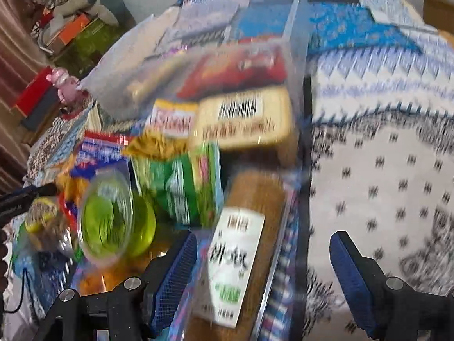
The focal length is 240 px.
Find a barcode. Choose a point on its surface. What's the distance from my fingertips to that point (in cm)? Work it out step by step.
Where the fingertips would meet: pixel (263, 243), depth ≈ 12.9 cm
Barcode: pixel (239, 108), depth ≈ 17.0 cm
Forward = object depth - fingertip depth = 17.0 - 12.9 = 4.1 cm
Right of the fingertips ≈ -1.7 cm
Down from the fingertips ≈ -8.6 cm
Total distance = √(forward² + right² + down²) = √(4.1² + (-1.7)² + (-8.6)²) = 9.7 cm
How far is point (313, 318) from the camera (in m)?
0.114
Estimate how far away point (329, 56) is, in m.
0.237
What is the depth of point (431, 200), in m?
0.124
